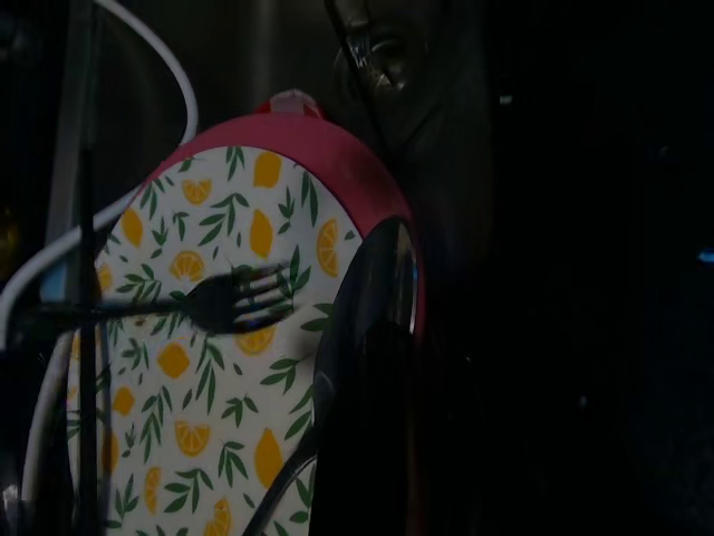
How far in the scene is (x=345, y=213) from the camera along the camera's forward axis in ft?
0.484

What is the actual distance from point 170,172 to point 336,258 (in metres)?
0.101

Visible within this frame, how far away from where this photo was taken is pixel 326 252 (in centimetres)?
14.7

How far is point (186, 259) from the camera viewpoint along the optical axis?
17.6 cm

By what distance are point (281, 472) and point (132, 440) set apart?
8.3 cm

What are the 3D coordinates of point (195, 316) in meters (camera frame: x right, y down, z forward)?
(-0.061, 0.018, 0.167)

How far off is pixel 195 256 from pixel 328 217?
0.195 ft

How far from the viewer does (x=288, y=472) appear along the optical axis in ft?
0.437

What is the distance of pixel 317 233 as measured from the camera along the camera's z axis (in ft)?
0.491

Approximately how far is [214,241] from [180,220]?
2.3 cm

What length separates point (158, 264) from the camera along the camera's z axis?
0.607ft

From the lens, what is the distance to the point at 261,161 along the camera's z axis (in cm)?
16.5

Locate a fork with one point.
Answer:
(223, 303)

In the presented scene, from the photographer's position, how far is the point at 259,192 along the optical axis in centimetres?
16.4

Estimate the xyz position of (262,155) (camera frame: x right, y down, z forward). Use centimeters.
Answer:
(-3.6, -4.1, 16.6)
